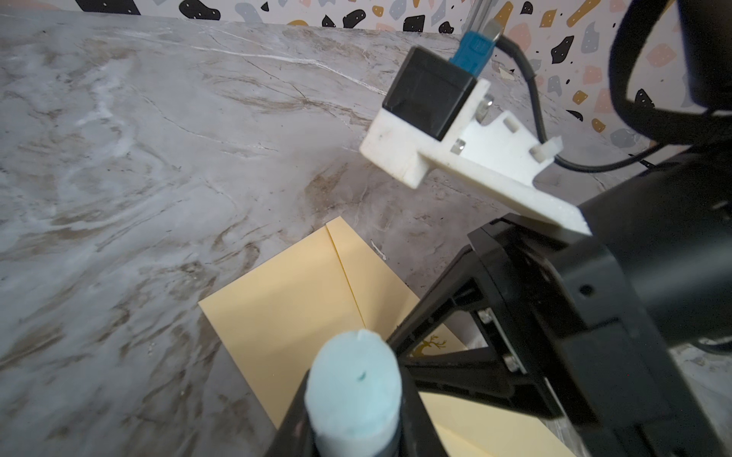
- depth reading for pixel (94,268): 146 mm
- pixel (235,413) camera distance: 124 mm
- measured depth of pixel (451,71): 98 mm
